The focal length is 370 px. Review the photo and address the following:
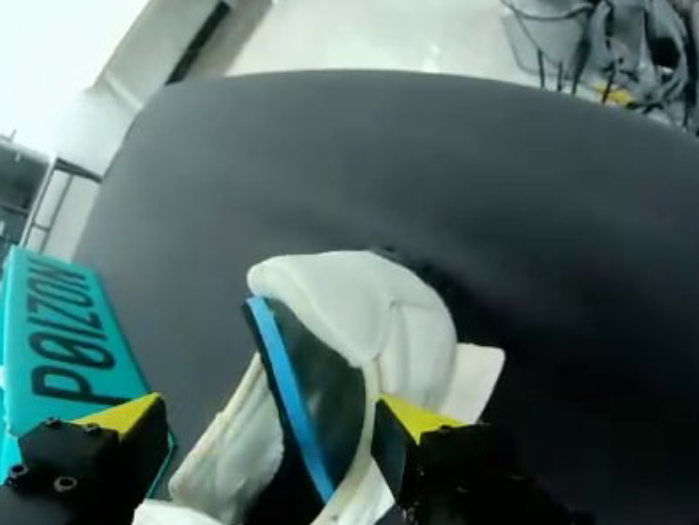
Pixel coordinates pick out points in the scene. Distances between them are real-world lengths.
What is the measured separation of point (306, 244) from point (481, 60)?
1217 mm

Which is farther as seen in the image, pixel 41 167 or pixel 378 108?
pixel 41 167

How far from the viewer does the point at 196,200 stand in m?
0.387

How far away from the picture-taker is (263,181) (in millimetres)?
329

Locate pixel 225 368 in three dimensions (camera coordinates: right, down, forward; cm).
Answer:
(-9.8, 8.7, 28.1)

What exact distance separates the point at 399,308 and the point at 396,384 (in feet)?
0.074

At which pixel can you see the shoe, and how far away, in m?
[378, 310], 0.107 m

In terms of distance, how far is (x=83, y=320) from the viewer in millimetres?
367

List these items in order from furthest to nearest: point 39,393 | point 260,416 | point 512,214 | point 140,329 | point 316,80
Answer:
point 140,329 > point 316,80 > point 39,393 > point 512,214 > point 260,416

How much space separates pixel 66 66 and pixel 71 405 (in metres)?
2.902

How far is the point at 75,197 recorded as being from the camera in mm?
2334

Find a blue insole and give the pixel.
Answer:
[302, 396]

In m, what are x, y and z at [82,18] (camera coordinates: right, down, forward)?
(-1.878, -1.871, 1.798)

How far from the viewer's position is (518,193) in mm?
198

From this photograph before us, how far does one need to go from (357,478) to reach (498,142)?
0.200 m

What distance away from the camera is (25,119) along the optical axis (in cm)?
178.9

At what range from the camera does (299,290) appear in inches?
3.90

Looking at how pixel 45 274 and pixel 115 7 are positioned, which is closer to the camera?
pixel 45 274

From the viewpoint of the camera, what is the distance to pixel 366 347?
99 millimetres
